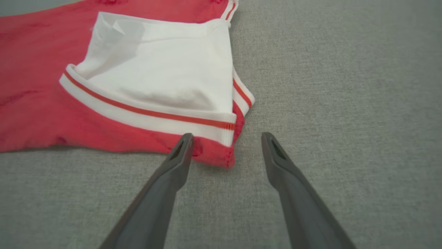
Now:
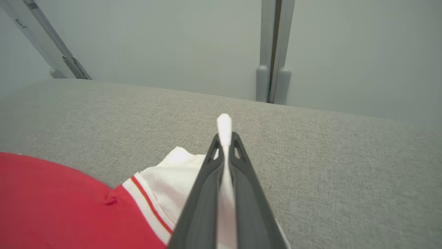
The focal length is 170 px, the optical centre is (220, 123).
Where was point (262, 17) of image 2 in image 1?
out of view
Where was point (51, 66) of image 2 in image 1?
out of view
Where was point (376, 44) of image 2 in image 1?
out of view
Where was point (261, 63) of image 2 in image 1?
out of view
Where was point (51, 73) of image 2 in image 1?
out of view
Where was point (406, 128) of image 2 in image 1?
out of view
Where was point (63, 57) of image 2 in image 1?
out of view
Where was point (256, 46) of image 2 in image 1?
out of view
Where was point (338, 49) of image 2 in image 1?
out of view
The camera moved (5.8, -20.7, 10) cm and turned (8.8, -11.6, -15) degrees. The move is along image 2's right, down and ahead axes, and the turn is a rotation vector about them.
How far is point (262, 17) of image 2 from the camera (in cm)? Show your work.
Same point in image 1: out of view, so can't triangulate
Depth by eye ≈ 46.8 cm
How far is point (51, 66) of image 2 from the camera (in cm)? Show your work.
Same point in image 1: out of view, so can't triangulate
Depth by eye ≈ 81.2 cm
